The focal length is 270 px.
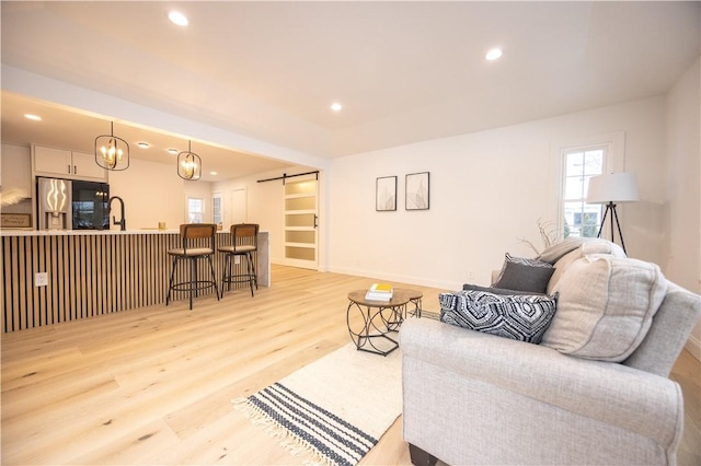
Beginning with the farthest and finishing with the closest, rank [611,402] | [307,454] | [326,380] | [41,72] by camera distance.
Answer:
[41,72]
[326,380]
[307,454]
[611,402]

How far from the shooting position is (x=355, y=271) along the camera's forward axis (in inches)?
222

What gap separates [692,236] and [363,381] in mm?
3027

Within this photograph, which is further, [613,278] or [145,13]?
[145,13]

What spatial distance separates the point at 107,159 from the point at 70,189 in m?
2.96

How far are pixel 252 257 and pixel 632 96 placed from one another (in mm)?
5380

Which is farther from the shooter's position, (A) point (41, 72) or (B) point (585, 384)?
(A) point (41, 72)

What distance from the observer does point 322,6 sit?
2027 millimetres

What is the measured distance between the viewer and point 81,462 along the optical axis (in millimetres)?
1177

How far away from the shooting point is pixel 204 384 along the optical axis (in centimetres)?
175

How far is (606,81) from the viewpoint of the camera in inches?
112

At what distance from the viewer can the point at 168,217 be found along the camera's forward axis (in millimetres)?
6793

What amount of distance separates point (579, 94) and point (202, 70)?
4.20 metres

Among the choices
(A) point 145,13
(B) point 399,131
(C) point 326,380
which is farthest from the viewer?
(B) point 399,131

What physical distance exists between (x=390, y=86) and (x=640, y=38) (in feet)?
7.05

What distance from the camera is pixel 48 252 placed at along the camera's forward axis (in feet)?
9.04

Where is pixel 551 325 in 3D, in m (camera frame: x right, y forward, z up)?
(0.76, 1.04, -0.35)

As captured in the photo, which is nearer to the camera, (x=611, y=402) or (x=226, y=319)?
(x=611, y=402)

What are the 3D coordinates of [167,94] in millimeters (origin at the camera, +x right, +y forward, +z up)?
(-2073, 3076, 1566)

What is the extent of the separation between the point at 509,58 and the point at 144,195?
7393mm

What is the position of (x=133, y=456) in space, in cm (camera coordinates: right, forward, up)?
(-96, 120, -99)

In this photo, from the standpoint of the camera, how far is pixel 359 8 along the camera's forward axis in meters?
2.04

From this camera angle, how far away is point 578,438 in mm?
827
